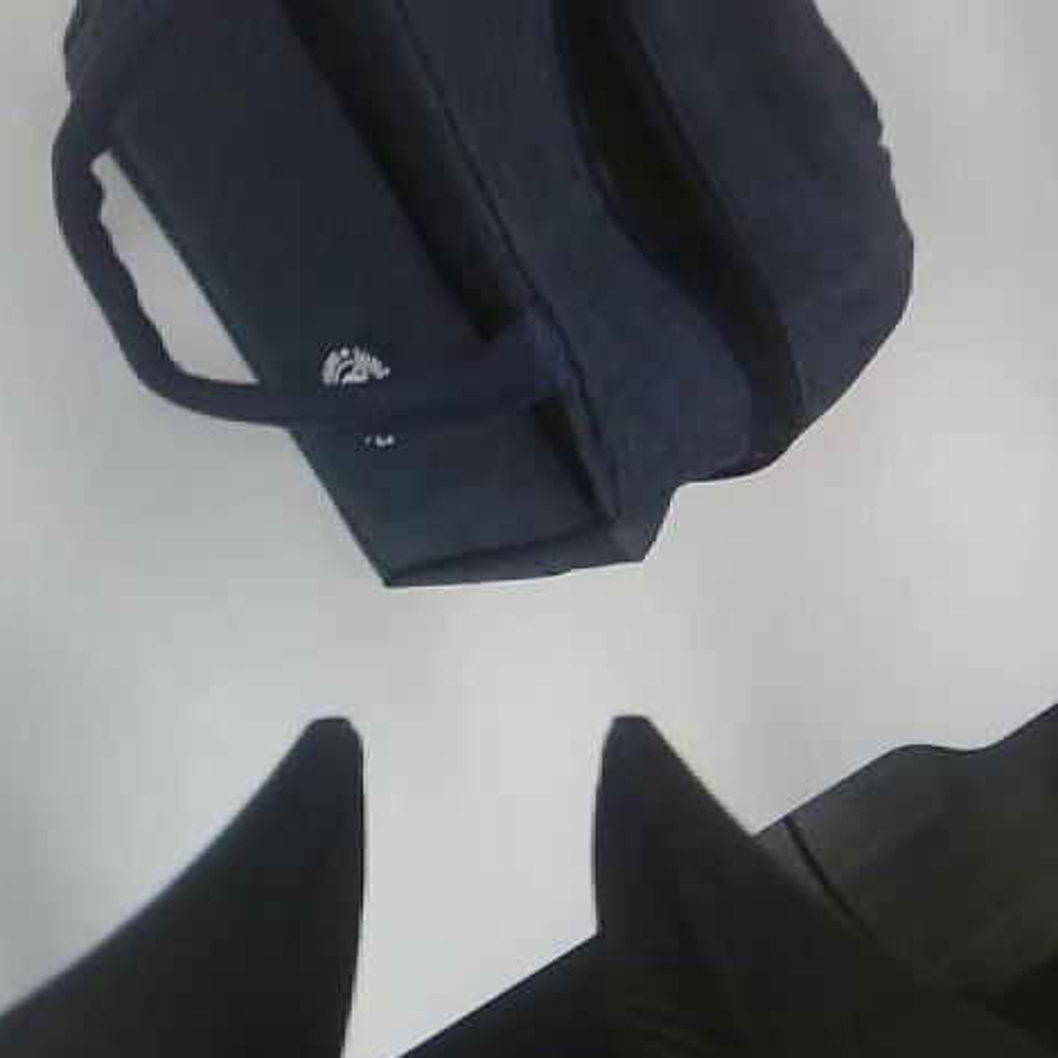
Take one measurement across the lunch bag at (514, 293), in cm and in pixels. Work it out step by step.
True span ≈ 21.8 cm
Edges: (93, 293), (910, 293)
Span in the image = 910 − 93 = 817 px
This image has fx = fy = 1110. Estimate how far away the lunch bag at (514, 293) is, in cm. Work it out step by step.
Distance from the camera = focal length × true span ÷ span in the image = 1110 × 21.8 ÷ 817 = 29.6 cm
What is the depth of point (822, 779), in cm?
49.8
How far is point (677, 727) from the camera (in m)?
0.472
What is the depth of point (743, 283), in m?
0.282
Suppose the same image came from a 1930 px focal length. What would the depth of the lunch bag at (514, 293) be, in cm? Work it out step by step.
Distance from the camera = focal length × true span ÷ span in the image = 1930 × 21.8 ÷ 817 = 51.5 cm
